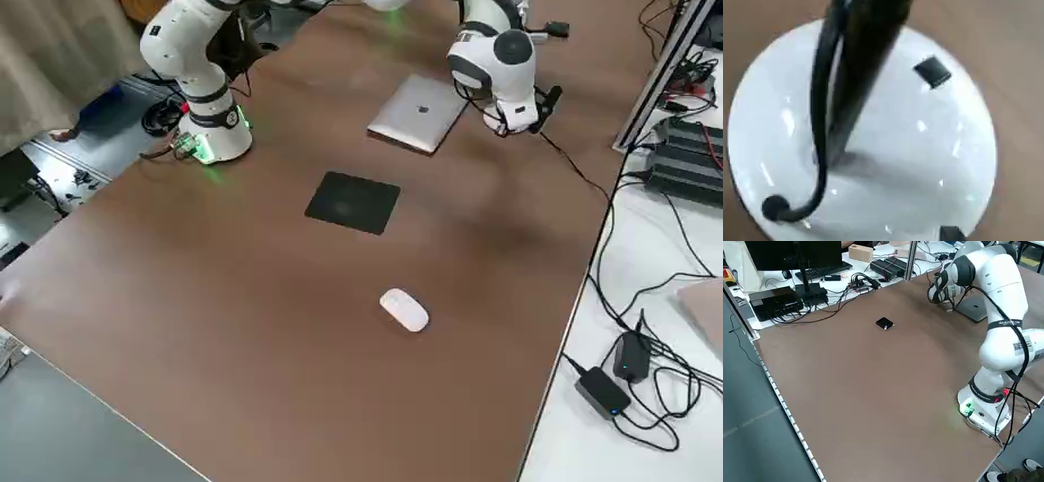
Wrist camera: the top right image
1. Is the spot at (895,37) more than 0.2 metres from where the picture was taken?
No
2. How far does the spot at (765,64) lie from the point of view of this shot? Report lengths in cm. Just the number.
20.3
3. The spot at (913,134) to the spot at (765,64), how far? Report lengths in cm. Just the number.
8.6
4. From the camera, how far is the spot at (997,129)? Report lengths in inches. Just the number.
9.3
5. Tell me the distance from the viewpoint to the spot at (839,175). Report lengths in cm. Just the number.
19.3
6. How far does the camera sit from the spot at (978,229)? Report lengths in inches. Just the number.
8.3
